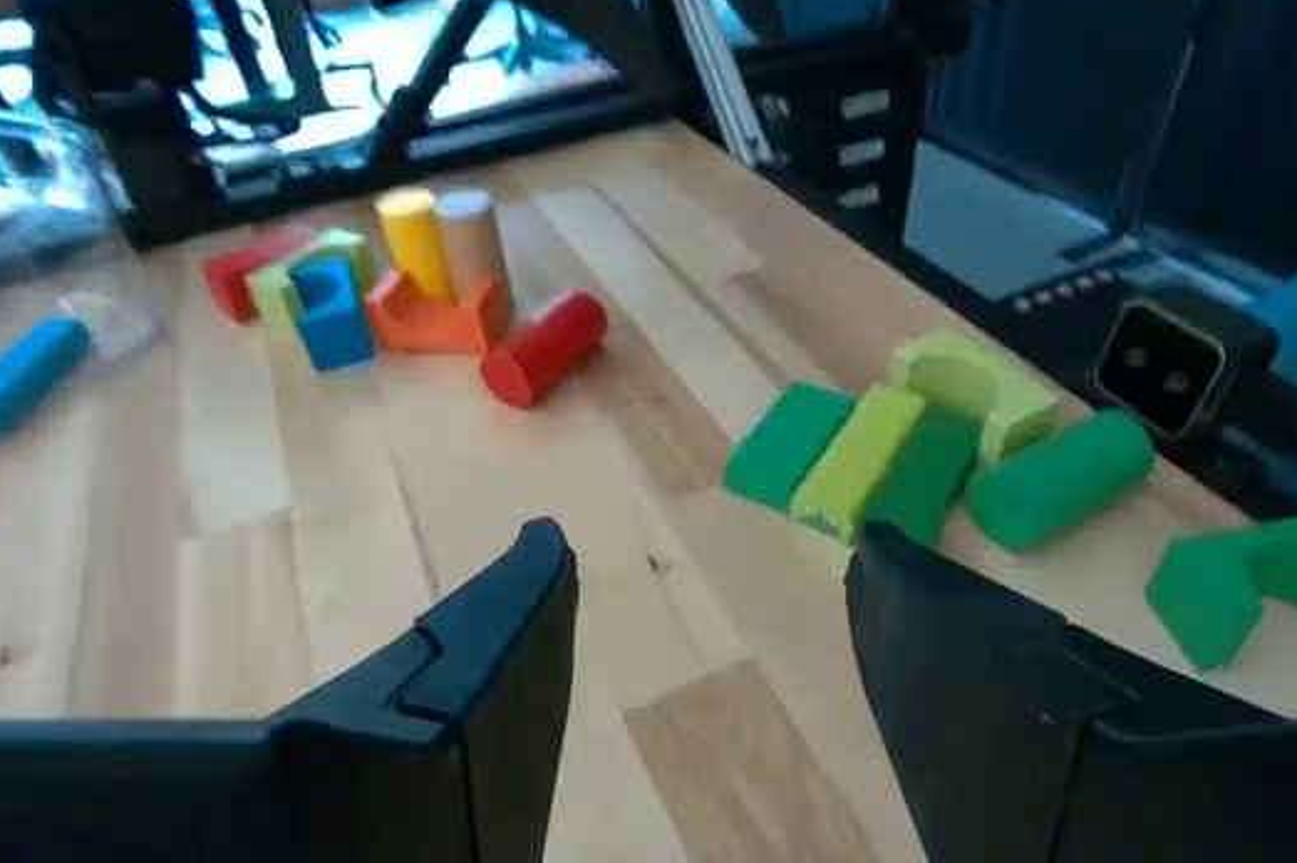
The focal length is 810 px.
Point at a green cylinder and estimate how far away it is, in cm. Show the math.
Position in the image: (1070, 474)
Edges: (980, 525), (1145, 434)
Size in the image = √((1145 - 980)² + (525 - 434)²) = 188 px
Real size ≈ 6.7 cm
Depth = focal length · real size / size in the image = 810 · 6.7 / 188 = 28.9 cm
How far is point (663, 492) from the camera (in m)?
0.318
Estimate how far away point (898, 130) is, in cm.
69.6
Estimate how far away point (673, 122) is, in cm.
61.4
